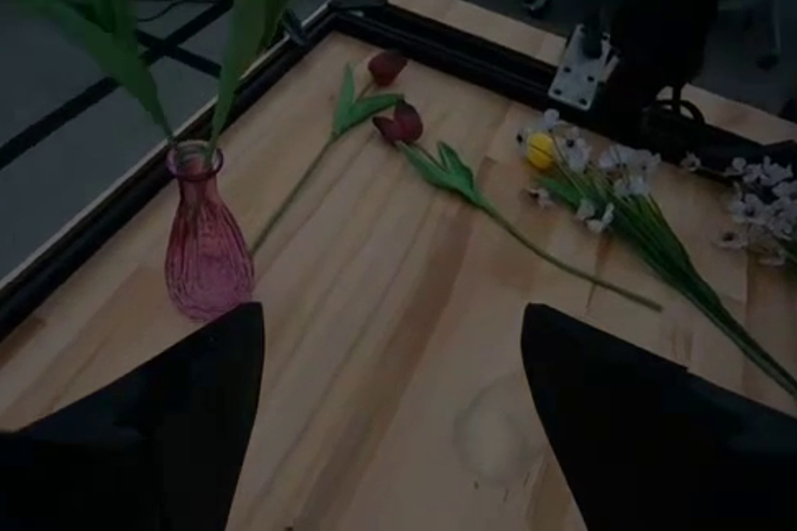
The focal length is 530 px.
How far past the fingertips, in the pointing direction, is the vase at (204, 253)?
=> 0.25 m
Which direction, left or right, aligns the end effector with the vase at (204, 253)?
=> left
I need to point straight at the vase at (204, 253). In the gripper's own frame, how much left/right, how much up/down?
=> left: 0.12 m / down: 0.08 m
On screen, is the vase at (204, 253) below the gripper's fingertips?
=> no
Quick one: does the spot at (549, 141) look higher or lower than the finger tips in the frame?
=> higher
